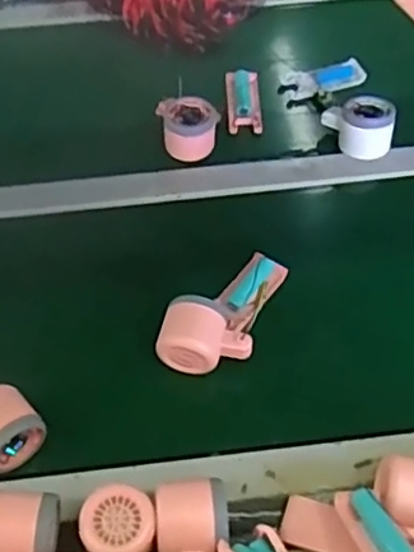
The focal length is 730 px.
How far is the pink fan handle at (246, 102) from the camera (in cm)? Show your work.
Endpoints: (250, 71), (254, 133)
Real span ≈ 7.8 cm
Span in the image = √((254 − 250)² + (133 − 71)²) = 62 px
Distance from the camera = focal length × real span ÷ span in the image = 730 × 7.8 ÷ 62 = 91.8 cm
